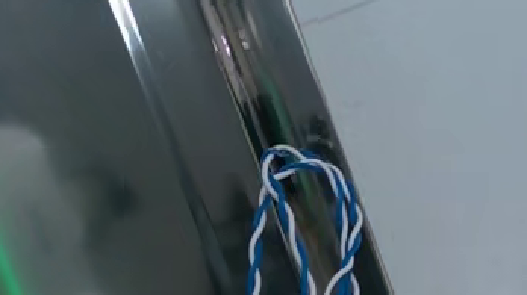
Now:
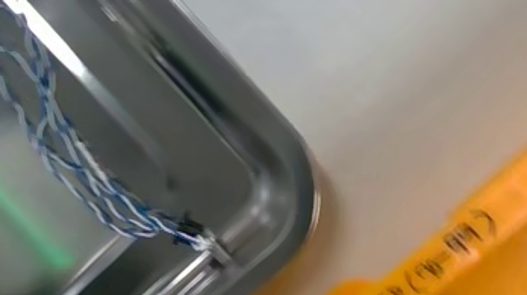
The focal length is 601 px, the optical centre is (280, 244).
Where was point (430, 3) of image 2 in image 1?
out of view
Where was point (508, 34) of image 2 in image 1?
out of view
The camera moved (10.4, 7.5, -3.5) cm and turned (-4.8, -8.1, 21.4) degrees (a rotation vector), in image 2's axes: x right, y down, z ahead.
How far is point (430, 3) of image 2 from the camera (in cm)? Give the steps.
Match in image 1: out of view, so can't triangulate
Depth ≈ 24.3 cm
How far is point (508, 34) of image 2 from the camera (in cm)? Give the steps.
Match in image 1: out of view, so can't triangulate
Depth ≈ 24.3 cm
